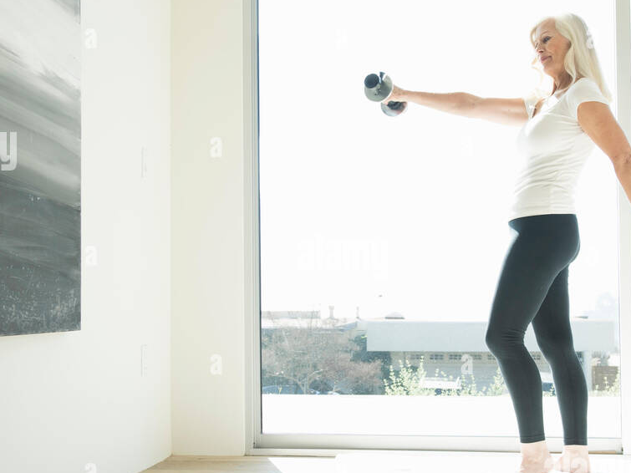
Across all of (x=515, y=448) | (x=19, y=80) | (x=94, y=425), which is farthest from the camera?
(x=515, y=448)

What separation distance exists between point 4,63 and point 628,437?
7.89ft

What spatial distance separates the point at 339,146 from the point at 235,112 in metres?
0.44

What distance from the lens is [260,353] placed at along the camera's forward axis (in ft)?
10.3

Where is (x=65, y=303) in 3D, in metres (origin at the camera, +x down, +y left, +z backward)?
(0.19, 0.70, -2.19)

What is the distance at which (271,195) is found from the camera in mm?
3196

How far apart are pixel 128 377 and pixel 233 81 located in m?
1.25

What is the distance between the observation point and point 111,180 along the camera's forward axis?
2.60m

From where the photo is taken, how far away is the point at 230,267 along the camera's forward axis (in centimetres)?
311

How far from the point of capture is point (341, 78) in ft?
10.5

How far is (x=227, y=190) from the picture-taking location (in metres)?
3.14

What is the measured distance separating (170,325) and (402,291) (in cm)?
93

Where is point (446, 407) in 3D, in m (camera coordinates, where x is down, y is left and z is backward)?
(0.67, -0.51, -2.98)

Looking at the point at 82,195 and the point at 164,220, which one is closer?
the point at 82,195

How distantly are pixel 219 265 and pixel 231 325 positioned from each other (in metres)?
0.25

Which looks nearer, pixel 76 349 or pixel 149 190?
pixel 76 349

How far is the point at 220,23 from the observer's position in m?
3.22

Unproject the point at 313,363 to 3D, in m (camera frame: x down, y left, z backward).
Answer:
(0.51, 0.01, -3.09)

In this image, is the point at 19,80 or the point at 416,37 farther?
the point at 416,37

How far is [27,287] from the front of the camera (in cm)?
200

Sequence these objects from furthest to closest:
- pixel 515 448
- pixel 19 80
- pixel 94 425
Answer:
pixel 515 448 > pixel 94 425 > pixel 19 80

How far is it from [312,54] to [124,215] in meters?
1.07

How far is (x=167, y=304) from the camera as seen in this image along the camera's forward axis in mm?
3091
